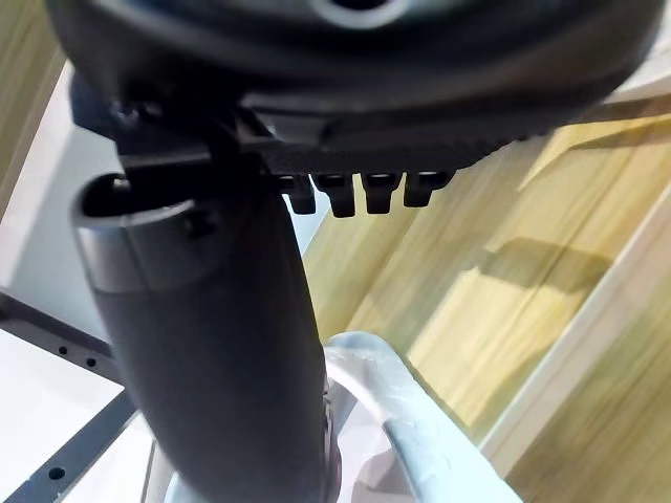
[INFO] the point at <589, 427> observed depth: 0.11 meters
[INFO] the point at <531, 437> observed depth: 0.10 meters
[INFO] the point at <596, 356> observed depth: 0.10 meters
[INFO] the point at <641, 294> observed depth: 0.10 meters
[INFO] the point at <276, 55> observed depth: 0.05 meters
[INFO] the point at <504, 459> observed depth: 0.10 meters
